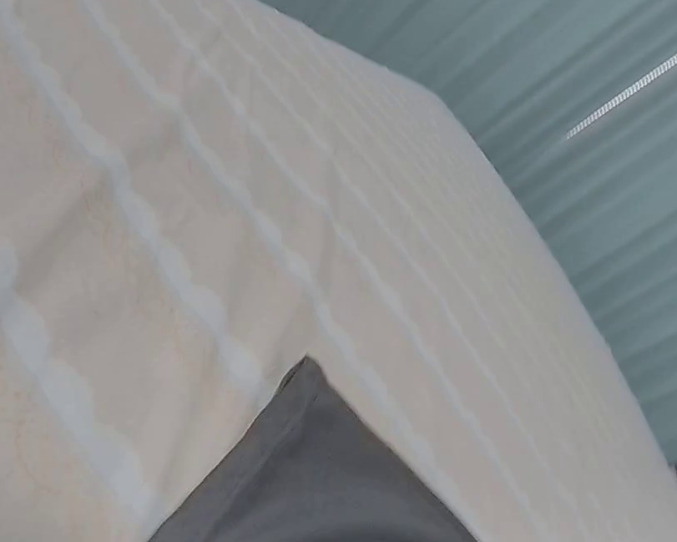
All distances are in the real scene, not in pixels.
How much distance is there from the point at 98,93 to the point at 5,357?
180 mm

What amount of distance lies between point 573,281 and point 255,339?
1.534 meters

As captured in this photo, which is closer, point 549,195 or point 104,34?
point 104,34

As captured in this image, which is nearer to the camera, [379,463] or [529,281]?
[379,463]

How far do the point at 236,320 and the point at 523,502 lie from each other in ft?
0.911

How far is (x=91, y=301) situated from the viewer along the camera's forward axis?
0.159 m

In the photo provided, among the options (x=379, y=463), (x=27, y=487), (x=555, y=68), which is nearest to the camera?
(x=27, y=487)

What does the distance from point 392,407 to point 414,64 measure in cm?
164.4

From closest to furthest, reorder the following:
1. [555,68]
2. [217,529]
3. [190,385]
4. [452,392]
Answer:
[217,529] → [190,385] → [452,392] → [555,68]

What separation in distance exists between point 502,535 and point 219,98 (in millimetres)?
391

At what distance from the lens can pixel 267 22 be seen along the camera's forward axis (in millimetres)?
554

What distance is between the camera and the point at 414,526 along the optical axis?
0.650 ft

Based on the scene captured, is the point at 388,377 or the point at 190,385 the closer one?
the point at 190,385

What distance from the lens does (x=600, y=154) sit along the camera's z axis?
53.64 inches

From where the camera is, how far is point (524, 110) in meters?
1.458

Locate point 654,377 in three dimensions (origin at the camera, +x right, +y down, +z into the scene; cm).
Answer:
(118.8, 34.6, 137.9)

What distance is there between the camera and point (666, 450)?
1392 mm

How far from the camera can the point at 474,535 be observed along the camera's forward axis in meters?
0.228

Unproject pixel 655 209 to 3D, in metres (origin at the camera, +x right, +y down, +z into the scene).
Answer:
(1.070, -0.252, 1.304)

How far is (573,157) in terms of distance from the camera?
1.408 metres

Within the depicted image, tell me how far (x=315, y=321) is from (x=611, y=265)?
1504mm

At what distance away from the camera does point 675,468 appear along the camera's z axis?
1.371 metres

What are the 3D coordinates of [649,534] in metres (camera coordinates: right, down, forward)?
(0.552, 0.424, 0.563)
